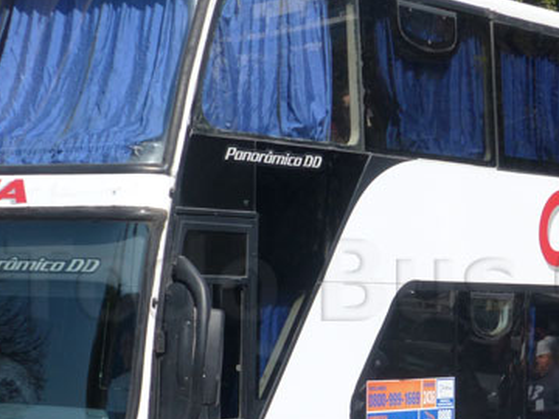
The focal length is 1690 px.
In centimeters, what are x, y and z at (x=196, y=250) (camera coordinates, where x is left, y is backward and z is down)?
(41, -832, 20)

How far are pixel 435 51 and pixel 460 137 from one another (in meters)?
0.56

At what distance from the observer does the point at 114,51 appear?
8568 mm

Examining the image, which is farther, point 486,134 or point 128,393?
point 486,134

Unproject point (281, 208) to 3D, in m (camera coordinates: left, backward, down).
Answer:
(-0.01, -8.95, 0.00)

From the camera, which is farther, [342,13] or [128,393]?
[342,13]

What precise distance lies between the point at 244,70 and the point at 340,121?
0.90 m

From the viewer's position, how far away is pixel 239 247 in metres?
8.68

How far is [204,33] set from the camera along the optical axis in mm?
8474

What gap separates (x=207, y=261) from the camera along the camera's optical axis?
8417mm

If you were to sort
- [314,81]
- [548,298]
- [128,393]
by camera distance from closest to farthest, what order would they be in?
[128,393]
[314,81]
[548,298]

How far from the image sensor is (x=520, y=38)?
36.4 ft

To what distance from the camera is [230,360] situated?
8.62 meters

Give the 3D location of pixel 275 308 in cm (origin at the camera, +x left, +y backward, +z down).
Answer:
(2, -892, 52)

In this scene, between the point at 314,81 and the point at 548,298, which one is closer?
the point at 314,81

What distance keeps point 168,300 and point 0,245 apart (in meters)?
0.86

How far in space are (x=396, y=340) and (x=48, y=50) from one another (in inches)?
105

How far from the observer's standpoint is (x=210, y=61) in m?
8.52

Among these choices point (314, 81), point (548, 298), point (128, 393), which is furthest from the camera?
point (548, 298)

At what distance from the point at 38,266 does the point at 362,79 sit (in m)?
2.51

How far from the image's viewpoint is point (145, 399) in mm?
7869

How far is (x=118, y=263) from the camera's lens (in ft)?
26.2

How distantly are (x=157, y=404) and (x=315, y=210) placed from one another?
5.69 feet
